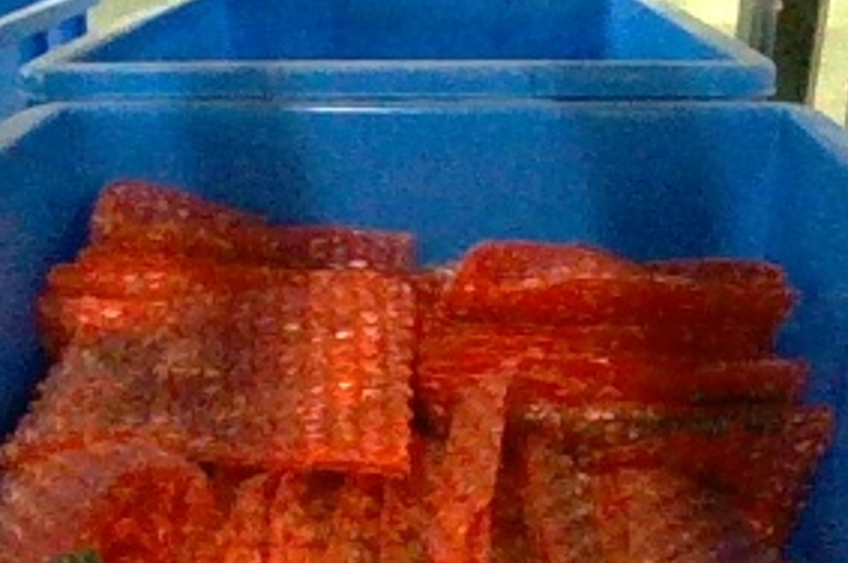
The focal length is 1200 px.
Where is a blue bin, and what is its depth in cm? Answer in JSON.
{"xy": [525, 37], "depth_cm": 96.8}
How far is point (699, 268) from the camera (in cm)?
47.0
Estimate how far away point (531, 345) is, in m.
0.451
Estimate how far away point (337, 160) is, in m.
0.535
